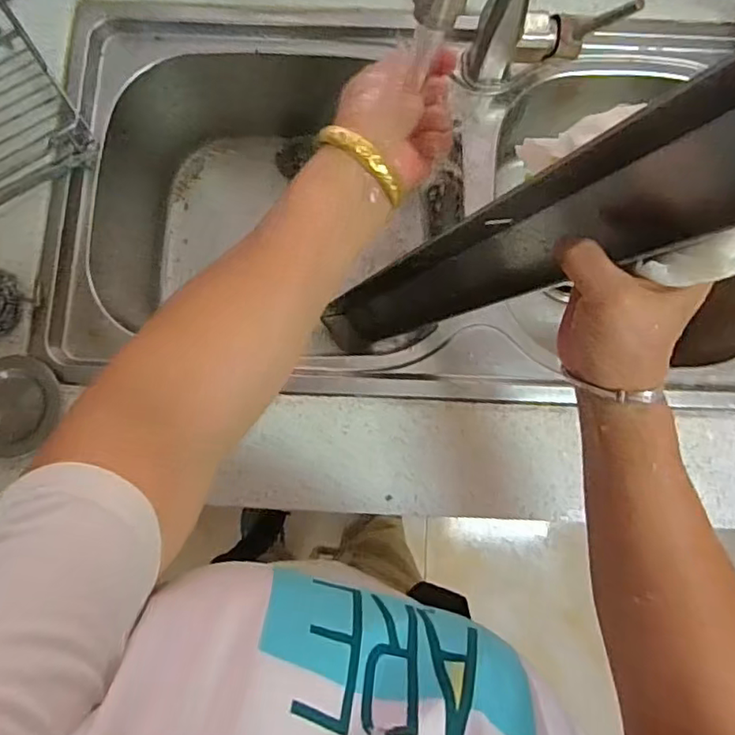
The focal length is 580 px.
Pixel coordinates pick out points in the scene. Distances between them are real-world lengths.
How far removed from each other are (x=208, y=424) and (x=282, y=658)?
11.1 centimetres

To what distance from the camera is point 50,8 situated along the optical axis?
56.9 cm

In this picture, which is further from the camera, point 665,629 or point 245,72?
point 245,72

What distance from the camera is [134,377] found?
0.903 ft

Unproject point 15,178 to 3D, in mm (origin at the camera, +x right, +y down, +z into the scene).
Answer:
(-342, -184, 535)

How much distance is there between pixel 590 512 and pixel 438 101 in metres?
0.273

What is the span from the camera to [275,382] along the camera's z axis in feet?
1.076

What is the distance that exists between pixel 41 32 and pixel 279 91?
0.278 meters

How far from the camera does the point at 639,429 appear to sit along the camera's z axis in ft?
1.037

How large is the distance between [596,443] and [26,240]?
20.54 inches

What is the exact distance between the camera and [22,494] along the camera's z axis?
0.774 feet

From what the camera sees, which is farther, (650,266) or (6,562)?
(650,266)

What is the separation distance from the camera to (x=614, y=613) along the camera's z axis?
0.349m

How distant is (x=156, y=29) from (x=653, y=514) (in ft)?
2.071

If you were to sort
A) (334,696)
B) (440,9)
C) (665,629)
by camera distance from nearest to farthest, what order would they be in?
(334,696)
(440,9)
(665,629)

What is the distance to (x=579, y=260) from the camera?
0.985 ft

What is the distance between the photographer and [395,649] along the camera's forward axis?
0.274m

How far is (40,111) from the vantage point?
539 millimetres

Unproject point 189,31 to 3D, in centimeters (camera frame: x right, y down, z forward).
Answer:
(-19.3, -36.5, 58.6)

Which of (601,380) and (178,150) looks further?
(178,150)

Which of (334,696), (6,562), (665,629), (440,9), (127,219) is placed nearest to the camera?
(6,562)

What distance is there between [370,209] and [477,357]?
0.245 metres

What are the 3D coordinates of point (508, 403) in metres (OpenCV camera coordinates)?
(0.125, 0.029, 0.523)
